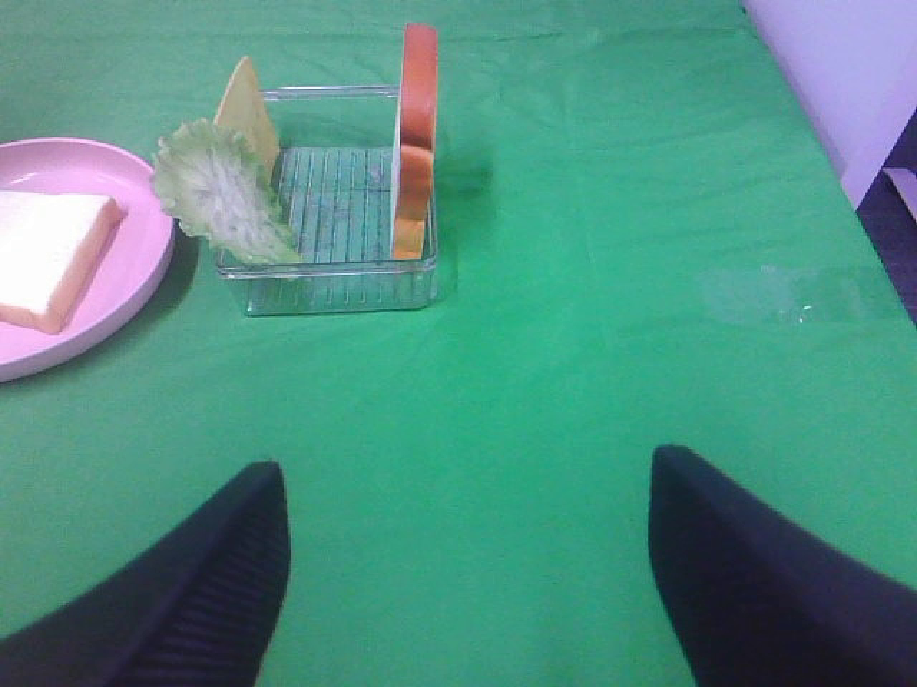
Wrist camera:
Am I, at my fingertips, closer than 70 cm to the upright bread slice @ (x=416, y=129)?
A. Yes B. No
A.
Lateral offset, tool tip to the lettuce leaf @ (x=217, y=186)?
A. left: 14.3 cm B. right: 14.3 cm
A.
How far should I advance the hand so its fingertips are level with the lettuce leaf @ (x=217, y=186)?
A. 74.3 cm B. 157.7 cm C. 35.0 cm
C.
